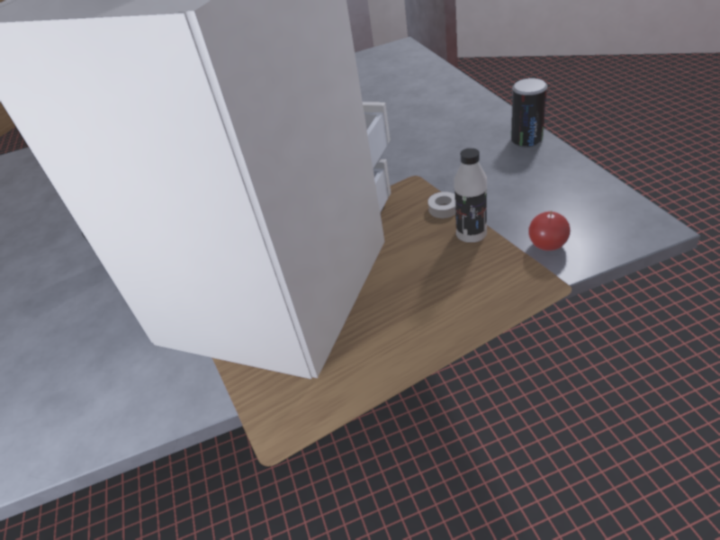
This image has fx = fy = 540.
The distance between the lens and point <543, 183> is 104 cm.
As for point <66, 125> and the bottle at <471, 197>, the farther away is the bottle at <471, 197>.
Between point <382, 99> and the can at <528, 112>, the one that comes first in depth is the can at <528, 112>.
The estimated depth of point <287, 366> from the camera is 78 cm.
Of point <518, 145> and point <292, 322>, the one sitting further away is point <518, 145>.
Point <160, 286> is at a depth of 75 cm.
